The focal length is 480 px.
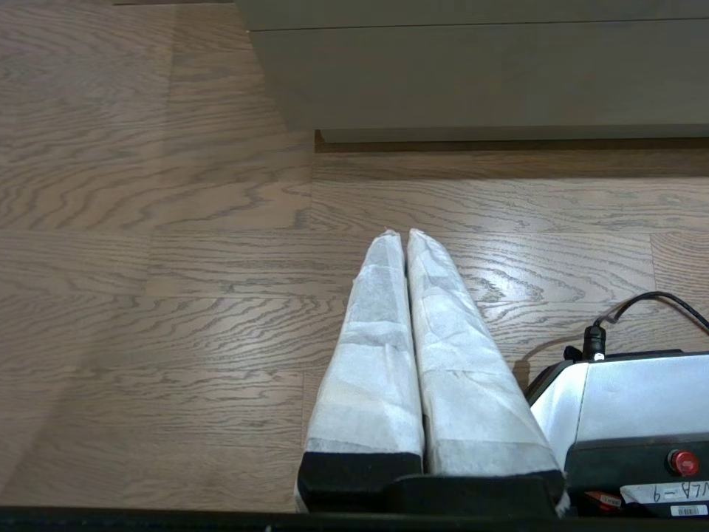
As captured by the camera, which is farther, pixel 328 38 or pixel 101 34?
pixel 101 34

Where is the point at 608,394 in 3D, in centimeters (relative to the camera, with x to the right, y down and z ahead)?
(30.2, 15.3, 56.2)

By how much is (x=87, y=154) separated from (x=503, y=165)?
2.675 ft

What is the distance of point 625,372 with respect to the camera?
56.5cm

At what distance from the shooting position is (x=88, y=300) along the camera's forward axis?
2.928 feet

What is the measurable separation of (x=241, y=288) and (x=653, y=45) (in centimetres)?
72.2

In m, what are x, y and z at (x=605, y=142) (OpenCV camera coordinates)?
(0.472, -0.231, 0.897)

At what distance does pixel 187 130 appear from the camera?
38.04 inches

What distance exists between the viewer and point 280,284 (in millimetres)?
878

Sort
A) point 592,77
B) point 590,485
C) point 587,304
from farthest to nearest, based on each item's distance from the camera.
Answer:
point 587,304 → point 592,77 → point 590,485

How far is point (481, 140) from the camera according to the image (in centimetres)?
91.4

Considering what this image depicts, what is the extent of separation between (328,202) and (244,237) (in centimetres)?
16.9

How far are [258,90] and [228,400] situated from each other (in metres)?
0.603

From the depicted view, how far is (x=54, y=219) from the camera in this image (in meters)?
0.936

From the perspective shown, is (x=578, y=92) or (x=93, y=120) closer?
(x=578, y=92)

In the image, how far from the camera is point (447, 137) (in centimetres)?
89.3

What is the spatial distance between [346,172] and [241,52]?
35.1cm

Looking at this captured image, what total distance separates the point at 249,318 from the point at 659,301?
721 millimetres

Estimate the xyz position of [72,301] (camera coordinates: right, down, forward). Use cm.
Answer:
(-52.0, 6.5, 89.4)

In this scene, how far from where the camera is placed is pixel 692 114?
2.542ft

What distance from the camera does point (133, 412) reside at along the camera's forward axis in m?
0.840

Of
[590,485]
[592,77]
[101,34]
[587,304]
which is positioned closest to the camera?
[590,485]

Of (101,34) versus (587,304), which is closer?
(587,304)
